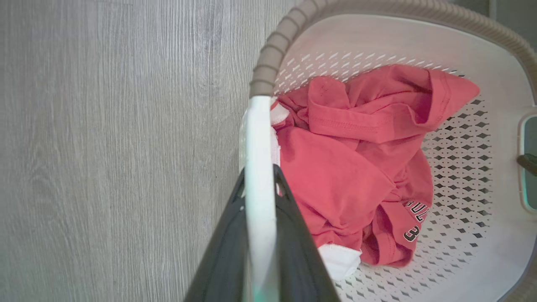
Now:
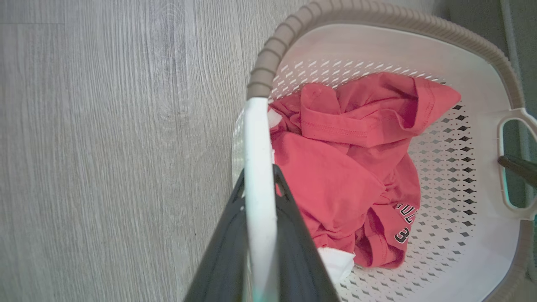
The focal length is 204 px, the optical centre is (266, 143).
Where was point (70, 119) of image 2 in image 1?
[133, 79]
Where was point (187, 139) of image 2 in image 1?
[216, 104]
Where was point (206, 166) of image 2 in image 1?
[229, 127]
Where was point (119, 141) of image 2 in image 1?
[167, 100]
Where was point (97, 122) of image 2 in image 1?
[153, 84]
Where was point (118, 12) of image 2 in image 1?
out of view
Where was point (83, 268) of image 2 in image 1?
[134, 189]
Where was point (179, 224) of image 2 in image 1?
[205, 167]
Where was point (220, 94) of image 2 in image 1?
[244, 72]
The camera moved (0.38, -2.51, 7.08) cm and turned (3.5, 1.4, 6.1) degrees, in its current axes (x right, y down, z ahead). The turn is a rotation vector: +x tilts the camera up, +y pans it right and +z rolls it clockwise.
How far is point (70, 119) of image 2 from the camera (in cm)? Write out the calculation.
In image 1: (133, 79)
Lens distortion: too large to triangulate
Depth by eye ≈ 19.2 cm
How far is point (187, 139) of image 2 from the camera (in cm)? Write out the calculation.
In image 1: (216, 104)
Lens distortion: small
With the camera's turn undone = (216, 104) rotated by (-3.5, -1.4, -6.1) degrees = (208, 122)
Shift in x = 208 - 187 = 21 px
Pixels from centre = 208 - 266 = -58 px
Depth = (focal length * move right - pixels from centre * move ahead) / shift = (204 * 0.38 - (-58) * 7.08) / 21 = (77.52 - (-410.64)) / 21 = 488.16 / 21 = 23.2 cm
